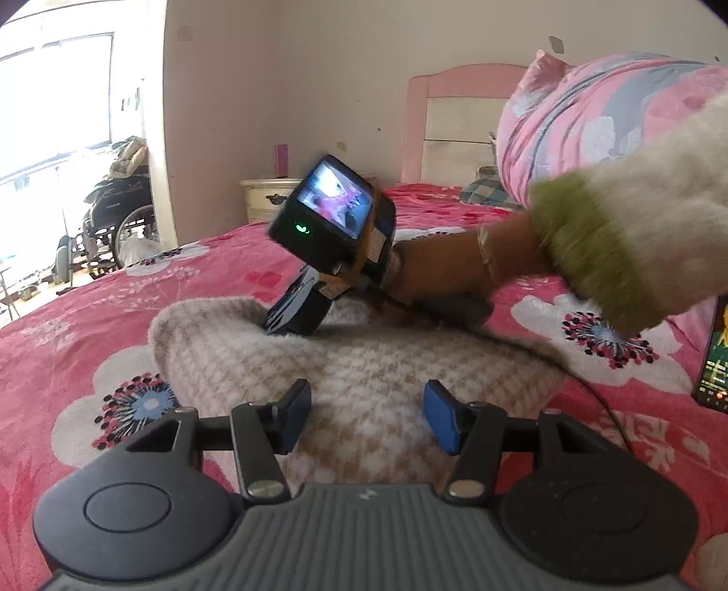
nearest pick (the surface at (311, 303), the surface at (164, 149)):
surface at (311, 303)
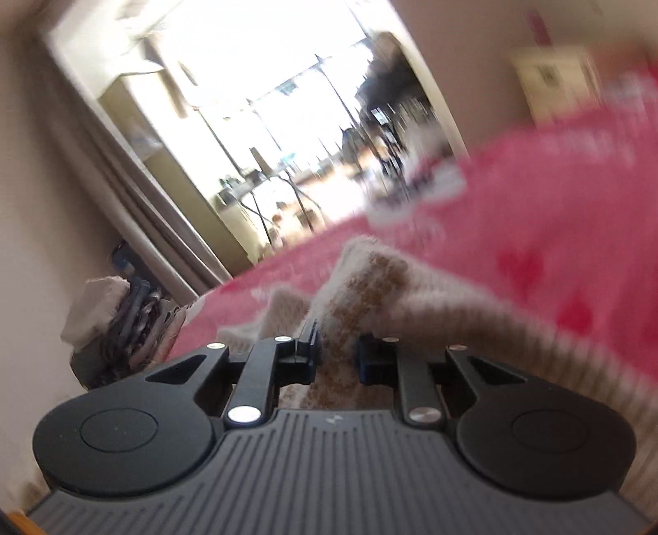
nearest pick (the surface at (508, 94), the surface at (214, 365)):
surface at (214, 365)
